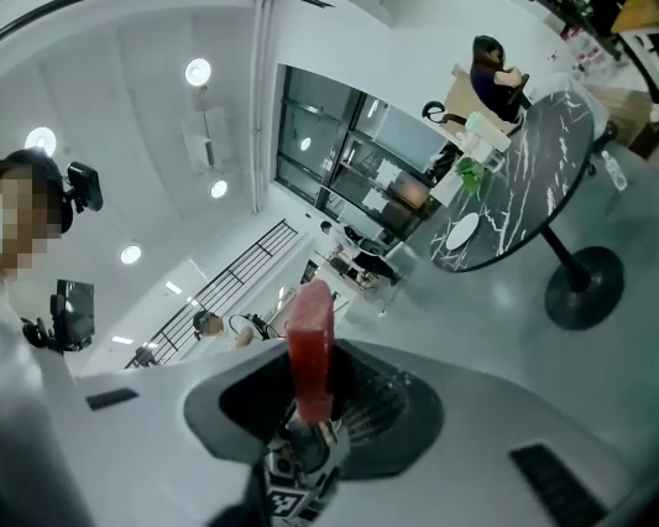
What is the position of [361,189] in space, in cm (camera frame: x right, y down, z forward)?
(84.4, -187.1, 455.3)

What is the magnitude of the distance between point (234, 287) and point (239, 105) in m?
5.203

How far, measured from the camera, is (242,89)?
126.11 inches

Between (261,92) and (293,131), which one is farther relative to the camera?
(293,131)

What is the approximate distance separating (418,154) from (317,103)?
2555 mm

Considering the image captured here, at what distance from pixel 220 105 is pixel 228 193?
2.976 meters

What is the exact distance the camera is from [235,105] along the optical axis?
3.590m

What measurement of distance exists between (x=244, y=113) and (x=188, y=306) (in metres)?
5.771

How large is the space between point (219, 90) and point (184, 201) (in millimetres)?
3451

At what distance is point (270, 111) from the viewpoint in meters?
3.671

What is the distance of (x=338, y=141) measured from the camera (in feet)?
12.500

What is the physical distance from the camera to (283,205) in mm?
6238

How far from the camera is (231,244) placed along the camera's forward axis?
19.066 feet

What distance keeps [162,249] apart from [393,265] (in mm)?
7106

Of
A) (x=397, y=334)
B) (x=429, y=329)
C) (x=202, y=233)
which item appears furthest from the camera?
(x=202, y=233)

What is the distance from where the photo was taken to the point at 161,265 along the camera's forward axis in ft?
15.460

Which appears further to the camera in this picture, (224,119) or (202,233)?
(202,233)

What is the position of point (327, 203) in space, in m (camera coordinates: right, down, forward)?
(-0.062, -1.879, 5.670)

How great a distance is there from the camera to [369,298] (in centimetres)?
452.5

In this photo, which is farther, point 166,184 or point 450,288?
point 166,184

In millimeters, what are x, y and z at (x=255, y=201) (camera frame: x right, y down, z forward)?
(-2627, -2214, 6097)

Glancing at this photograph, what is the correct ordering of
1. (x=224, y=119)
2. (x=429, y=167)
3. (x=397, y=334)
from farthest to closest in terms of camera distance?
(x=224, y=119) → (x=429, y=167) → (x=397, y=334)

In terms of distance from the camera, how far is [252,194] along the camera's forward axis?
5849 millimetres
